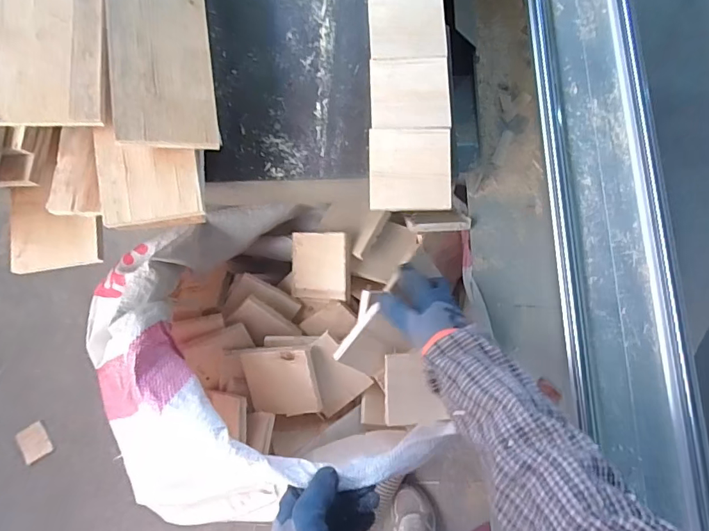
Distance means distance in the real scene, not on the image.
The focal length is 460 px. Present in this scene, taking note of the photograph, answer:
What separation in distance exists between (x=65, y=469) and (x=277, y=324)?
119.8 centimetres

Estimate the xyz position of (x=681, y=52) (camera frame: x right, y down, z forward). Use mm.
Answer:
(1163, -760, 1539)

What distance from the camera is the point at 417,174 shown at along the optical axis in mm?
508

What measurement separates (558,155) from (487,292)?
209 millimetres

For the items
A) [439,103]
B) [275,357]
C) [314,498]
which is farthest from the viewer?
[275,357]

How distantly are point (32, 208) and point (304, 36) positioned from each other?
14.08 inches

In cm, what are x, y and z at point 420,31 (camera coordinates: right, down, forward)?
(8.0, -27.9, 54.6)

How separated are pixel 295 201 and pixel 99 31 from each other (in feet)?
0.897

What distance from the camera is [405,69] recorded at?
1.770 feet

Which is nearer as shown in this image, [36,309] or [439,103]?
[439,103]

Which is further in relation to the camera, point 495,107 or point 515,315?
point 495,107

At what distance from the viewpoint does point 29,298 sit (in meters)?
1.389

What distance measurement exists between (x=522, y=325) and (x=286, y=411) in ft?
1.094

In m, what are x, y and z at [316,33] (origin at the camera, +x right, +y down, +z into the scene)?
(-0.045, -0.283, 0.573)

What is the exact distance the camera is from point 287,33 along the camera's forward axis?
578 mm

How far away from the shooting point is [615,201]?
1.912 ft

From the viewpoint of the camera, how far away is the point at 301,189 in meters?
0.640

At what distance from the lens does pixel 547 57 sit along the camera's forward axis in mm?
631

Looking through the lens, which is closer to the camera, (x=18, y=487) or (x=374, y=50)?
(x=374, y=50)

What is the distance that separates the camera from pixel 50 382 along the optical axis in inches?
56.22

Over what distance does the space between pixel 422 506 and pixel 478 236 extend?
0.768 meters

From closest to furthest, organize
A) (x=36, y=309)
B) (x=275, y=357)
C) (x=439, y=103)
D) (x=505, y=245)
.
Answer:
(x=439, y=103) → (x=275, y=357) → (x=505, y=245) → (x=36, y=309)

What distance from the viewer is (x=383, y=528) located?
3.794ft
